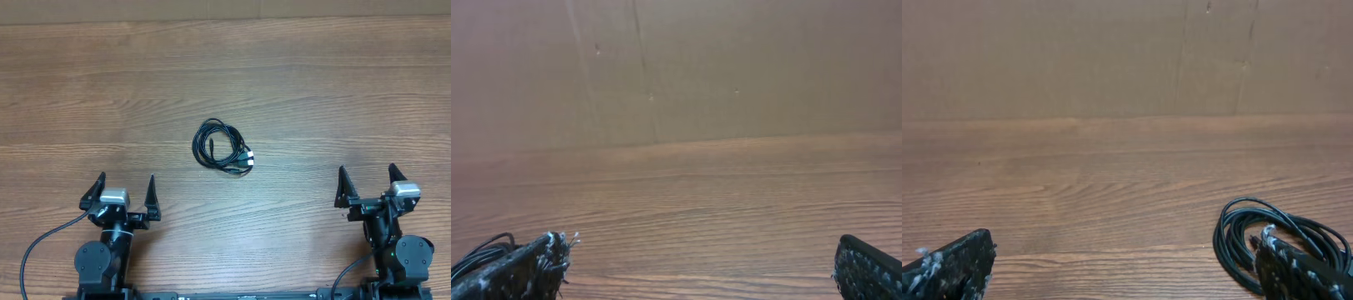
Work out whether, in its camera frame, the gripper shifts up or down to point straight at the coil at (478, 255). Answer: down
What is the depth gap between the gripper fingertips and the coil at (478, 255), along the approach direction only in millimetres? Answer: 187
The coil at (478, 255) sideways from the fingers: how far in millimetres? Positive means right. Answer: -297
